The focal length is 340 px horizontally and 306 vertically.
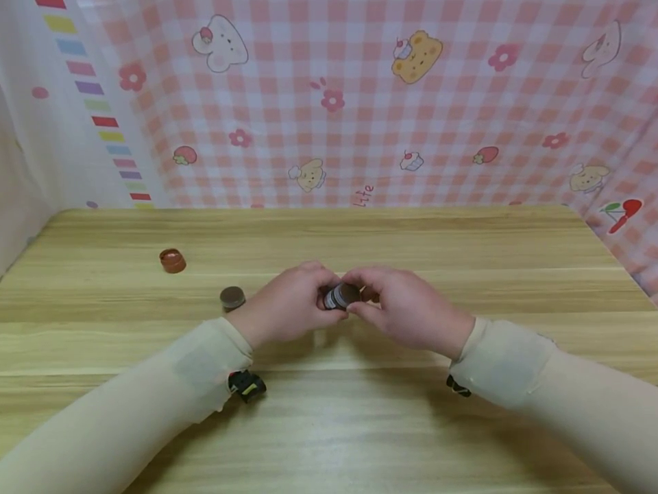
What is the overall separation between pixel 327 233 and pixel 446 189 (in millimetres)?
244

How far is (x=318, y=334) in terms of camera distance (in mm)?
481

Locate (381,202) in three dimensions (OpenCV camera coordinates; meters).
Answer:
(0.102, -0.097, 0.665)

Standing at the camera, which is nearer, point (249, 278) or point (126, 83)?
point (126, 83)

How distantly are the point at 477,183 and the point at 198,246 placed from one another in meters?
0.520

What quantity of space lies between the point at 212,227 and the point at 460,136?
46.7 cm

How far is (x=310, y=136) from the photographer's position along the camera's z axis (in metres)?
0.548

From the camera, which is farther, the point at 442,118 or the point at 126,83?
the point at 442,118

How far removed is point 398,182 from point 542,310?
32.4cm

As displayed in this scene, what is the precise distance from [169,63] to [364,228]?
0.407 m

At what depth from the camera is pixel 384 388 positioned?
42.4 centimetres

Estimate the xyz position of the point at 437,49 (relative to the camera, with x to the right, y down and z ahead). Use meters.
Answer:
(0.143, -0.289, 0.450)

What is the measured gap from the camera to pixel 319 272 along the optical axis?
40.6 centimetres

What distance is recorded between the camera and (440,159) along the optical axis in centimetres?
59.1

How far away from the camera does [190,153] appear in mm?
576

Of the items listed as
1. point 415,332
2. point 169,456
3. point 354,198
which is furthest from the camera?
point 354,198

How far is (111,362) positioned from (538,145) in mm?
728

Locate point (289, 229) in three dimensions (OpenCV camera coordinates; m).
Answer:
(-0.074, -0.036, 0.635)

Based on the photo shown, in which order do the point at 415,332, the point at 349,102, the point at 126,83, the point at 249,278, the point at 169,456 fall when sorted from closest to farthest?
1. the point at 415,332
2. the point at 169,456
3. the point at 126,83
4. the point at 349,102
5. the point at 249,278

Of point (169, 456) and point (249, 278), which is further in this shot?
point (249, 278)

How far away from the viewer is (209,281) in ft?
1.785

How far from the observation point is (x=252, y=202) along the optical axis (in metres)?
0.662

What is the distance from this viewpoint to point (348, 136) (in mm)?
548
